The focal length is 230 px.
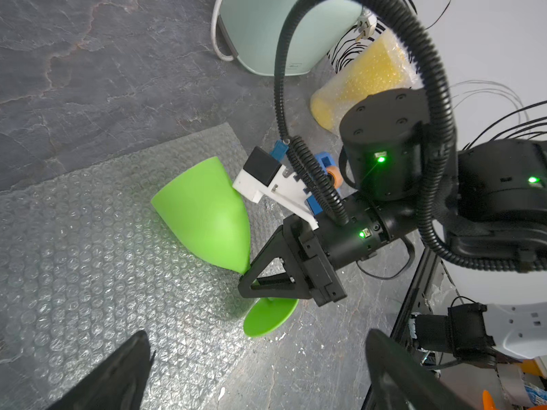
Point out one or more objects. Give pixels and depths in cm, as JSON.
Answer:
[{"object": "bowl", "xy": [204, 212], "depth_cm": 20.0}]

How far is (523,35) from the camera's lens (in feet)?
1.610

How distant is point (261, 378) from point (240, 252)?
0.158m

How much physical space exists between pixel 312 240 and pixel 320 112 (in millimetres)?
366

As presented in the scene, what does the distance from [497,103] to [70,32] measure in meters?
0.774

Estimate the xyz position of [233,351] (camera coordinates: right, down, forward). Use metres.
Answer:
(-0.047, 0.158, 0.260)

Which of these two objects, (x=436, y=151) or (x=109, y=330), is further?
(x=109, y=330)

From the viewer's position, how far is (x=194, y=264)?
258 mm

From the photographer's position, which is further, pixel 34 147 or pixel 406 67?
pixel 406 67

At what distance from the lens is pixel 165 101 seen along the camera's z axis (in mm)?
293

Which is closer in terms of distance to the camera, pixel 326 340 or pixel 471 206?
pixel 471 206

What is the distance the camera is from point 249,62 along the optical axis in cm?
38.3

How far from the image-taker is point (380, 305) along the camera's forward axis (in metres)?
0.468

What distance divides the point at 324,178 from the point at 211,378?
22.5cm

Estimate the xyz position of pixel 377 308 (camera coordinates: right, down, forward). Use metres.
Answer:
(0.199, 0.188, 0.459)

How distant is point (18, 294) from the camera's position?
0.539 ft

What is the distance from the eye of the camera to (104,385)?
63mm

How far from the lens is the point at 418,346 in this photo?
48.1 cm
